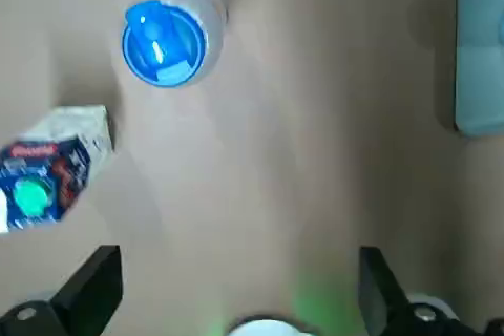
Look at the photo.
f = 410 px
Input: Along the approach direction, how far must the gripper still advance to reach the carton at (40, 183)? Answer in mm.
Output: About 234 millimetres along the axis.
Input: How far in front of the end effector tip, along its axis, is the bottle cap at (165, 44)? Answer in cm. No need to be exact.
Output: Roughly 16 centimetres.
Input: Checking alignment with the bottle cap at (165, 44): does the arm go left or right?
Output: That's left.
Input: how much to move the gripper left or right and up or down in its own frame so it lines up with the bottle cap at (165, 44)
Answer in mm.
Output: You'd move 68 millimetres to the left and 87 millimetres up.
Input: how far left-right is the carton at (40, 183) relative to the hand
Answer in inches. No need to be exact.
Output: 8 inches to the left, more or less.
